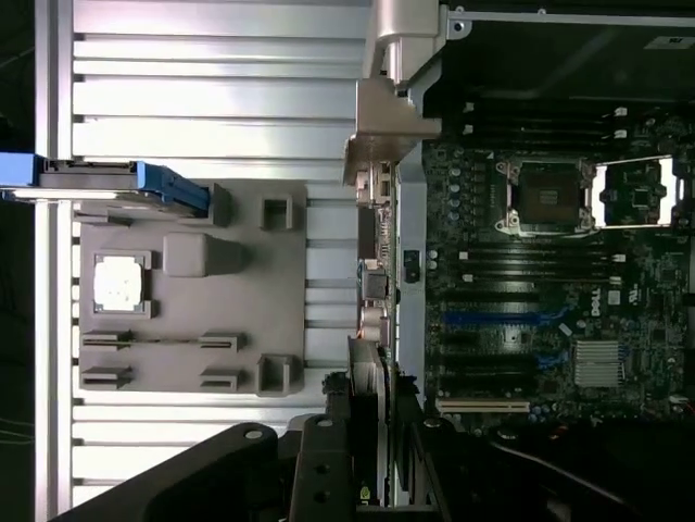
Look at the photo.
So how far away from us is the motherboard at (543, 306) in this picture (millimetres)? About 407 millimetres
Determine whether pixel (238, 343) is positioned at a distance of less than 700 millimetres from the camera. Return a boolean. True
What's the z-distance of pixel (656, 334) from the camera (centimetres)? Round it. About 41 centimetres
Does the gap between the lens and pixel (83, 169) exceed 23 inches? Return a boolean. False
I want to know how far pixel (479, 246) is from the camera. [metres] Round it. About 0.40 metres
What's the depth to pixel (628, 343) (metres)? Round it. About 0.41 metres
